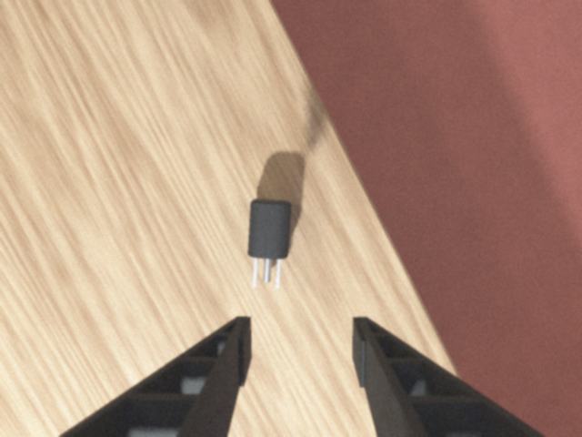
The camera is separated from the charger near (268,234) by 0.21 meters.
Between pixel (479,66) and pixel (238,169), the one that comes first in depth is pixel (238,169).
The depth of pixel (267,325) is 0.25 meters.
The photo places pixel (7,103) at a depth of 0.23 meters.
Measured in 3D, the distance from pixel (82,35) to pixel (238,169) is 0.12 meters.
The z-distance from the camera to pixel (34,82) is 0.23 meters.
